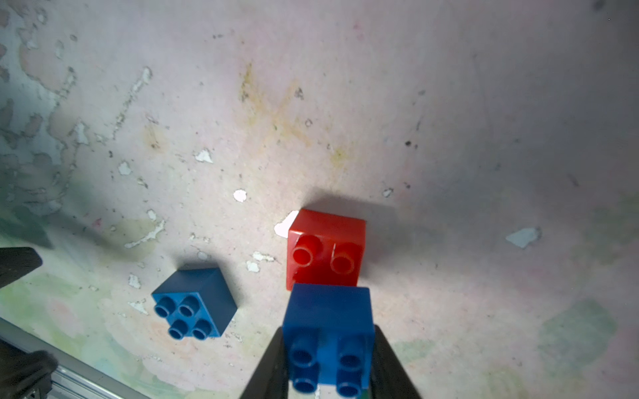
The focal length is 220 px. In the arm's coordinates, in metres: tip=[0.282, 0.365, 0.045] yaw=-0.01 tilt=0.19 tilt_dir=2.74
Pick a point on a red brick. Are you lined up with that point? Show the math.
Red brick: at (326, 250)
Spot straight below the gripper: (323, 333)
Error right in the picture ≈ 0.000 m
Error up in the picture ≈ 0.033 m
Picture right, in the arm's axes = (cos(yaw), sin(yaw)) = (cos(-0.01), sin(-0.01)) = (1.000, -0.010)
Picture up, in the arm's axes = (-sin(yaw), cos(yaw)) = (0.010, 1.000)
Move = error right * picture right + error up * picture up = 0.000 * (1.000, -0.010) + 0.033 * (0.010, 1.000) = (0.000, 0.033) m
Goal = tip + move = (0.282, 0.365) + (0.000, 0.033) = (0.282, 0.398) m
Length of the move = sqrt(0.000^2 + 0.033^2) = 0.033 m
Lined up (within 0.02 m)? 0.033 >= 0.02, so no
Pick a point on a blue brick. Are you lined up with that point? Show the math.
Blue brick: at (326, 311)
Spot straight below the gripper: (323, 333)
Error right in the picture ≈ 0.002 m
Error up in the picture ≈ 0.020 m
Picture right, in the arm's axes = (cos(yaw), sin(yaw)) = (cos(-0.01), sin(-0.01)) = (1.000, -0.010)
Picture up, in the arm's axes = (-sin(yaw), cos(yaw)) = (0.010, 1.000)
Move = error right * picture right + error up * picture up = 0.002 * (1.000, -0.010) + 0.020 * (0.010, 1.000) = (0.002, 0.020) m
Goal = tip + move = (0.282, 0.365) + (0.002, 0.020) = (0.284, 0.385) m
Length of the move = sqrt(0.002^2 + 0.020^2) = 0.02010 m
Lined up (within 0.02 m)? 0.02010 >= 0.02, so no
